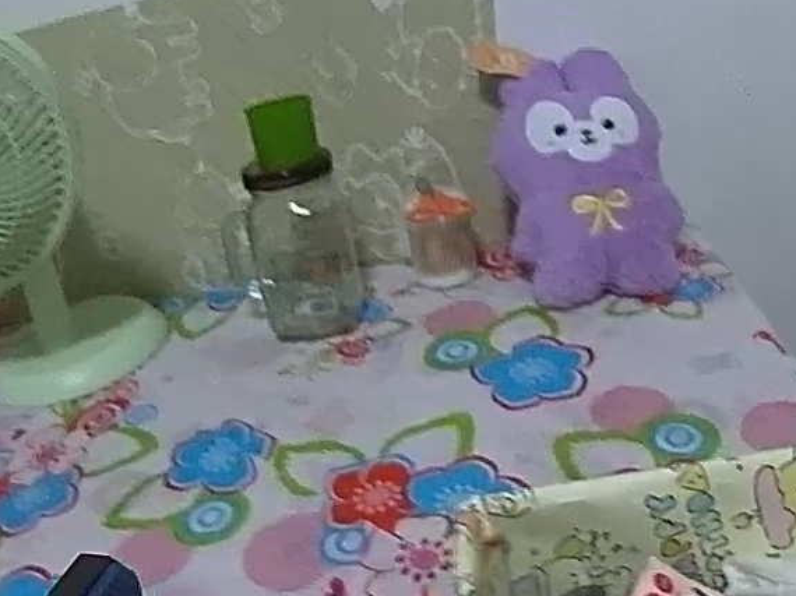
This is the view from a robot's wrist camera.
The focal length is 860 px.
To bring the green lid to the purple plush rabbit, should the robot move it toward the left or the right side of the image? right
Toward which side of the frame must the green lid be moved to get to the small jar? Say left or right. right
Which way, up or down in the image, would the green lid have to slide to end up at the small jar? down
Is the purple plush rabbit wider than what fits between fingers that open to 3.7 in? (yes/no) Yes.
